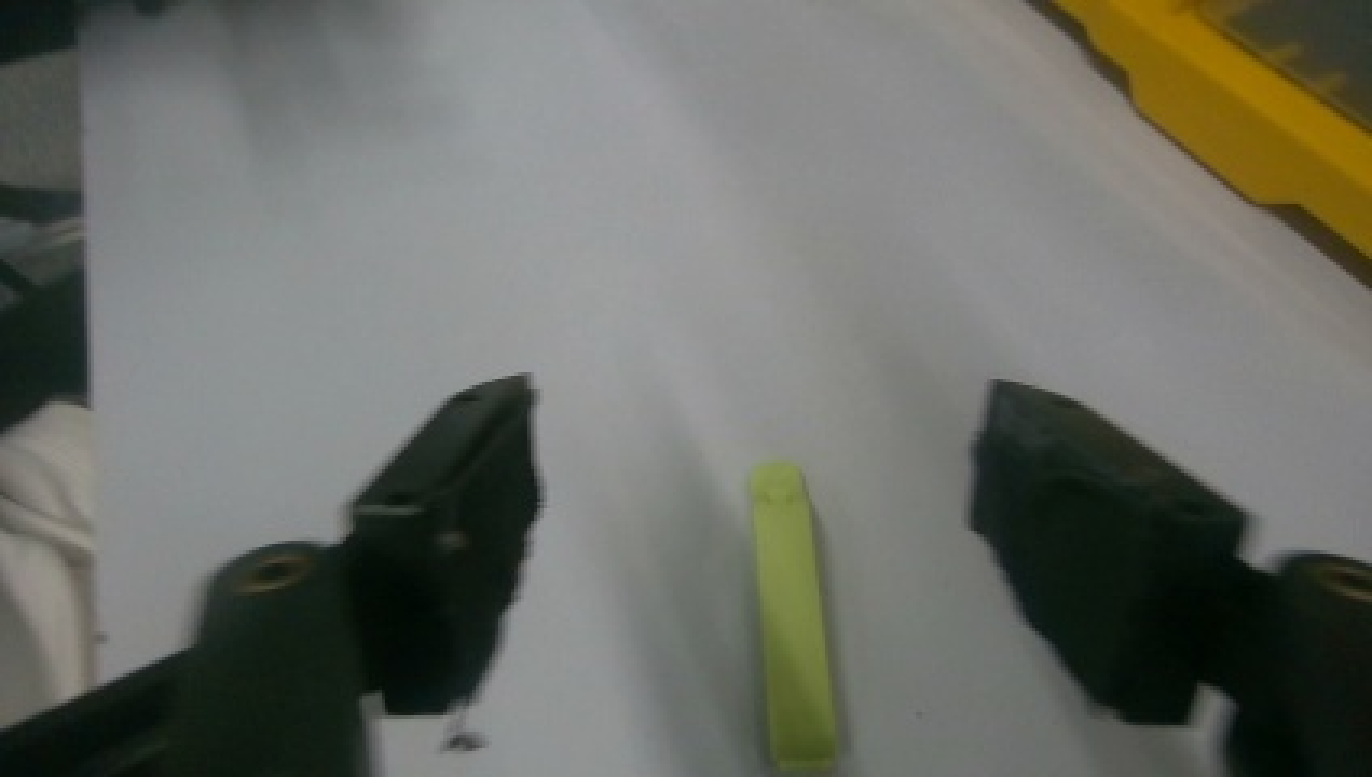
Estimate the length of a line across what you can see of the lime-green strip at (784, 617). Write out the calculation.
Real size ≈ 1.3 cm
Endpoints: (761, 619), (819, 614)
Size in pixels = √((819 − 761)² + (619 − 614)²) = 58 px
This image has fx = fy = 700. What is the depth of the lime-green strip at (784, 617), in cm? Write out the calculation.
Depth = focal length × real size / size in pixels = 700 × 1.3 / 58 = 15.7 cm
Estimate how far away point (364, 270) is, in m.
0.222
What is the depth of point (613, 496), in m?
0.179
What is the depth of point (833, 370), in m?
0.191
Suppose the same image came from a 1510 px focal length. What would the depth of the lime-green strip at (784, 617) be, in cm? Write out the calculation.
Depth = focal length × real size / size in pixels = 1510 × 1.3 / 58 = 33.8 cm
